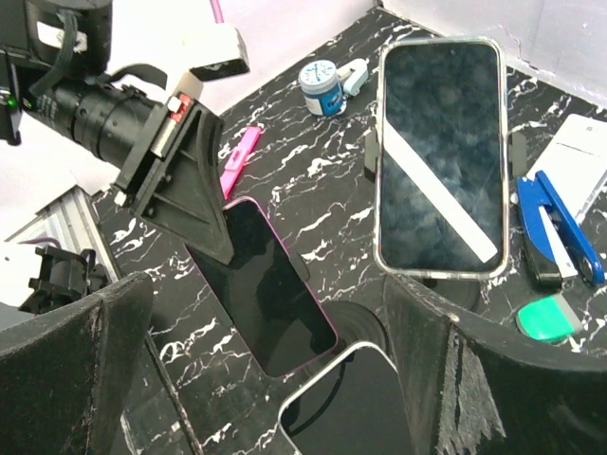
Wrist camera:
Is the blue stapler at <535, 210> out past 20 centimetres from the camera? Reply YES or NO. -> YES
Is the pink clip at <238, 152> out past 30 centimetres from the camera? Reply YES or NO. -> YES
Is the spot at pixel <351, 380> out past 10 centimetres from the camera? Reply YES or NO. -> YES
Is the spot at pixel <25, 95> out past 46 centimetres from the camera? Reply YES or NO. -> NO
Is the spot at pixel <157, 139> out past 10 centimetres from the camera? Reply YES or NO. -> YES
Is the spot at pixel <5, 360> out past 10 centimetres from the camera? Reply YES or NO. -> NO
